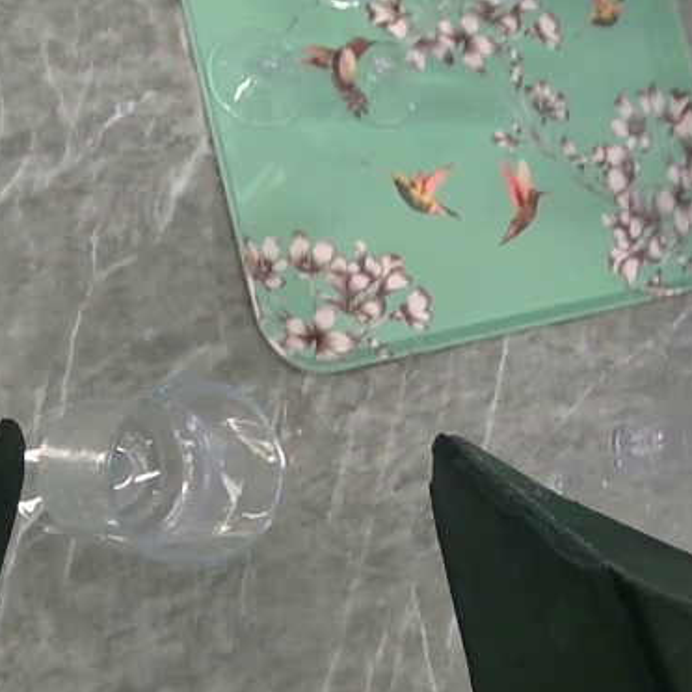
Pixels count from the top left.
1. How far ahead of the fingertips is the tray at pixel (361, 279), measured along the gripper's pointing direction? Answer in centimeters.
27 centimeters
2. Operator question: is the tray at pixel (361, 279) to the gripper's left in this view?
no
